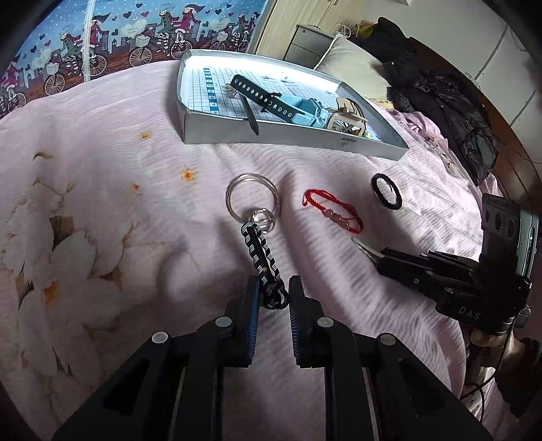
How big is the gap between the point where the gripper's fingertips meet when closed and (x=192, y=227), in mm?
64

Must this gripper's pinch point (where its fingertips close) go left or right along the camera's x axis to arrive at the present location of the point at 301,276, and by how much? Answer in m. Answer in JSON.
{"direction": "right", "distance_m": 0.021}

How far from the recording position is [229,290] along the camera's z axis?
11.9cm

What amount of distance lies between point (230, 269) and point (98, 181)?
4.71 inches

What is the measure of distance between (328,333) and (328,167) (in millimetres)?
186

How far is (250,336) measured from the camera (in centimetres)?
7.4

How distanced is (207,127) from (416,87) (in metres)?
0.874

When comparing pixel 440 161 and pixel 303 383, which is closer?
pixel 303 383

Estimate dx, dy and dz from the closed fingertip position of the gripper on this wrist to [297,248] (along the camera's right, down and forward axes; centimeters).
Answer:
(1.9, -2.0, 2.3)

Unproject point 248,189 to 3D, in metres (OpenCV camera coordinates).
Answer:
(-0.020, -0.033, 0.171)

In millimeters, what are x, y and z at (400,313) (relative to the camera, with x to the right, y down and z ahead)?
(109, 72, 142)

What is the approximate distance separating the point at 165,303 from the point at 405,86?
3.175ft

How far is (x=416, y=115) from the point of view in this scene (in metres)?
0.520

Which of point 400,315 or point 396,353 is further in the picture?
point 400,315

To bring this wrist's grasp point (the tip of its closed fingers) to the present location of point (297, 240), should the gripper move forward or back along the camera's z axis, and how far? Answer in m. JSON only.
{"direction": "forward", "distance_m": 0.026}

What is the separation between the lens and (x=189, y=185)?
0.146 metres

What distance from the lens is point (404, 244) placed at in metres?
0.200

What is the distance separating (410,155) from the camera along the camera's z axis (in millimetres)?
341

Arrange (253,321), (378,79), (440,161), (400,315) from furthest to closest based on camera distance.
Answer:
1. (378,79)
2. (440,161)
3. (400,315)
4. (253,321)

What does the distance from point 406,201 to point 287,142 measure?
190 millimetres

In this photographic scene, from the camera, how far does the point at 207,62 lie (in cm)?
26.9

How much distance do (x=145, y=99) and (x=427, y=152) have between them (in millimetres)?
541

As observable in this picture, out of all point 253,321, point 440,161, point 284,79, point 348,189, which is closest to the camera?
point 253,321

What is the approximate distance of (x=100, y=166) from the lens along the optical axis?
0.380 ft

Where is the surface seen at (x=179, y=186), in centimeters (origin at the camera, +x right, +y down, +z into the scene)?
(-6.9, -3.1, 14.1)

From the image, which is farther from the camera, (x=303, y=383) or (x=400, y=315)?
(x=400, y=315)

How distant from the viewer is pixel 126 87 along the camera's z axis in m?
0.179
